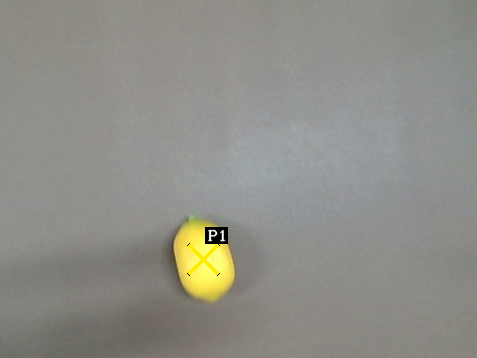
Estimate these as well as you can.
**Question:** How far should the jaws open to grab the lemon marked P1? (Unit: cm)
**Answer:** 5.7cm

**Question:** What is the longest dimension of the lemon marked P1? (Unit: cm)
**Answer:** 9.2cm

